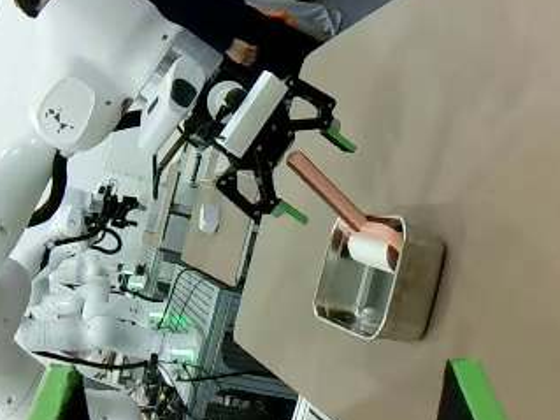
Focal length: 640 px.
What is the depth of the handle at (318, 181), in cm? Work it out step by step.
Real span ≈ 10.5 cm
Edge pixels: (291, 154), (362, 225)
Apparent span = sqrt((362 - 291)^2 + (225 - 154)^2) = 100 px
Distance = focal length * real span / apparent span = 640 * 10.5 / 100 = 67.2 cm
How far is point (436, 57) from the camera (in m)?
0.744
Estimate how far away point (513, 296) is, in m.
0.505
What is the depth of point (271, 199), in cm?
66.9
